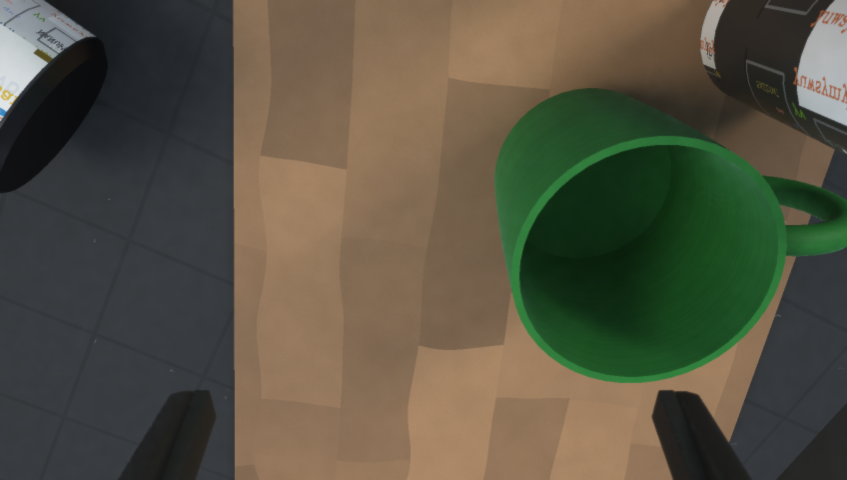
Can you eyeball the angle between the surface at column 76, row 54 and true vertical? 12°
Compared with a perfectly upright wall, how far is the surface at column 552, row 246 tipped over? 90°
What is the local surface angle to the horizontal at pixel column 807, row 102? 90°
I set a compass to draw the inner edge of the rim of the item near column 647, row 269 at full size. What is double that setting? 3.0in
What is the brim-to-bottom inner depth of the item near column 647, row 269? 3.2in
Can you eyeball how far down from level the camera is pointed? 66°
